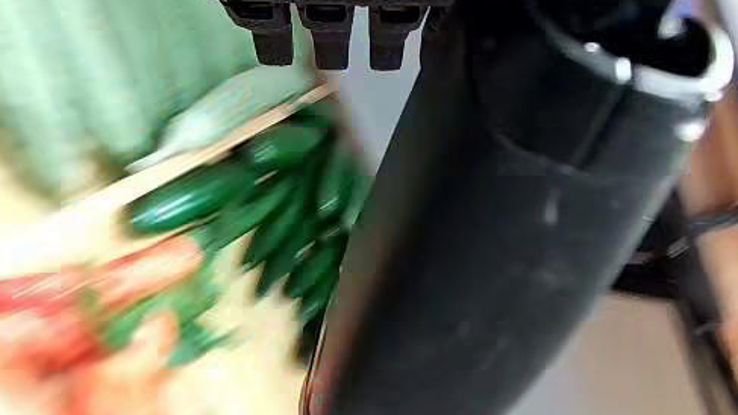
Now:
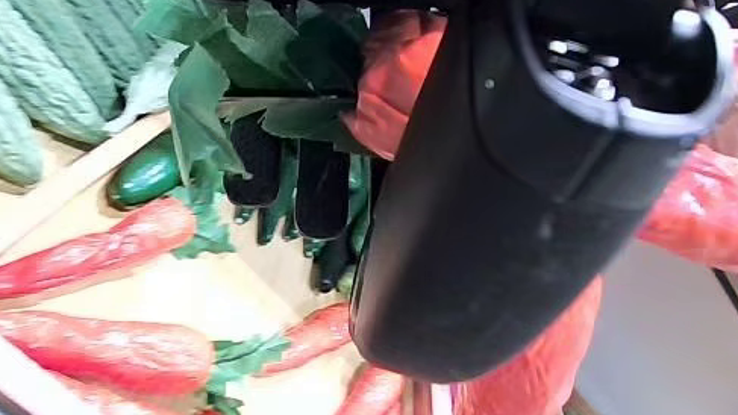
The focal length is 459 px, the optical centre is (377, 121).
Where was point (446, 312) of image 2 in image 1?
on the gripper
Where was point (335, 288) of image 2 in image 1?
hidden
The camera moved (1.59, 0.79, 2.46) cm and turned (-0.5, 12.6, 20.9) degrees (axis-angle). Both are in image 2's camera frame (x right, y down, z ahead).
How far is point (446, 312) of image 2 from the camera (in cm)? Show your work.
In image 1: it moves with the camera, so can't triangulate
Estimated depth ≈ 7.1 cm
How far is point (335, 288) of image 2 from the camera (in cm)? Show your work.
In image 1: hidden, so can't triangulate
Estimated depth ≈ 49.8 cm
